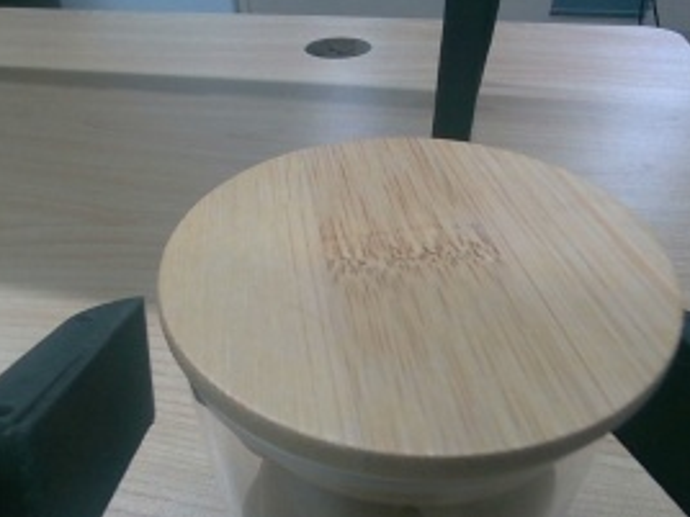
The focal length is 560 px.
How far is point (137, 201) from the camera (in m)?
0.251
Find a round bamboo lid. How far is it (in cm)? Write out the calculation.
Pixel: (423, 302)
Edges: (160, 308), (680, 308)
Span in the image = 680 − 160 = 520 px
Actual span ≈ 6.1 cm
Depth = focal length × actual span ÷ span in the image = 560 × 6.1 ÷ 520 = 6.6 cm
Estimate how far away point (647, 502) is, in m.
0.135
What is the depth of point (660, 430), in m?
0.080
